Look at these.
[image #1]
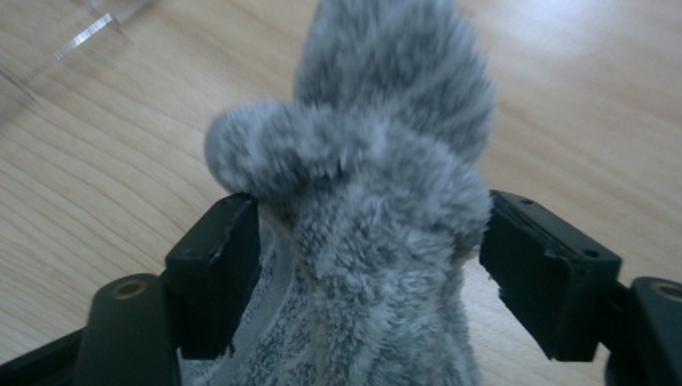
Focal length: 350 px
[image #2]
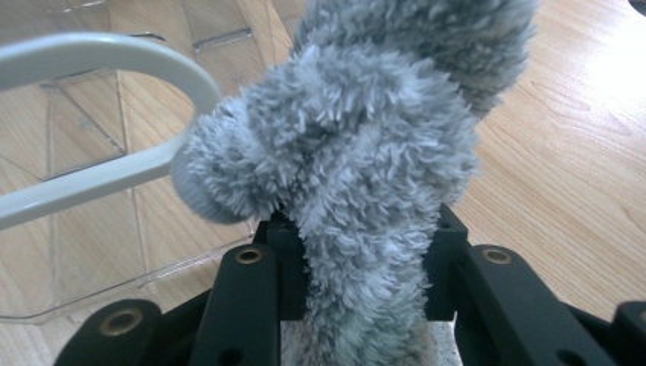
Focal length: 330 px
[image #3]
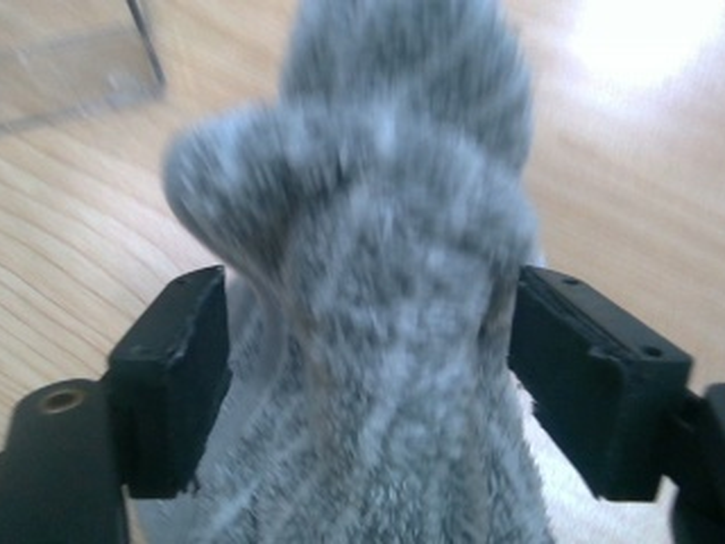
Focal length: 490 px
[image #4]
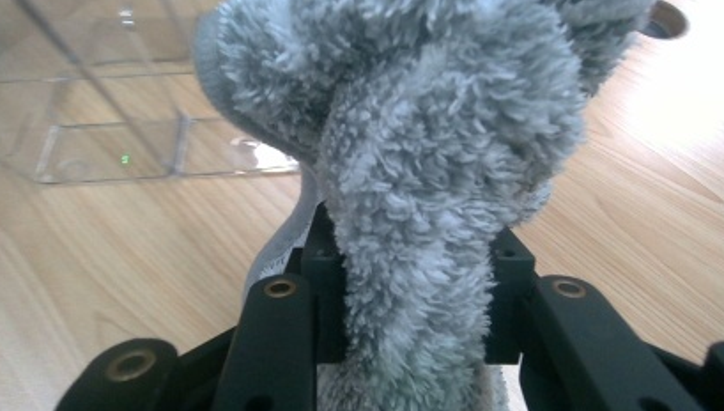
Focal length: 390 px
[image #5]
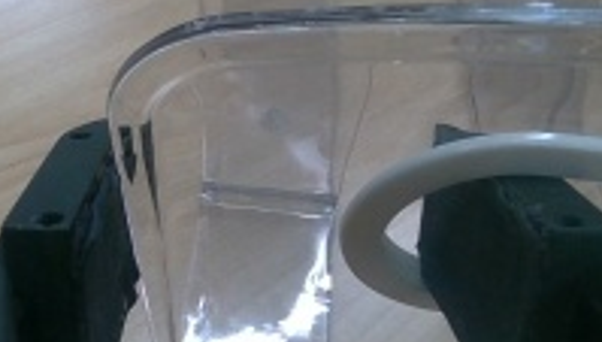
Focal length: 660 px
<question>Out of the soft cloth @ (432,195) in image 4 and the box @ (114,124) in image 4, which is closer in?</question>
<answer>the soft cloth</answer>
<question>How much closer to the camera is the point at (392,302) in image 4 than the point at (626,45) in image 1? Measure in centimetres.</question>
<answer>13.5 cm</answer>
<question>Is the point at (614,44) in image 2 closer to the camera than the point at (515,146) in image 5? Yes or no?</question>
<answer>no</answer>
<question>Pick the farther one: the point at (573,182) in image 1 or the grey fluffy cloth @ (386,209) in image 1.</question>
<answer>the point at (573,182) in image 1</answer>
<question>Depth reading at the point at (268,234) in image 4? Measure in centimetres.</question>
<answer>21.2 cm</answer>
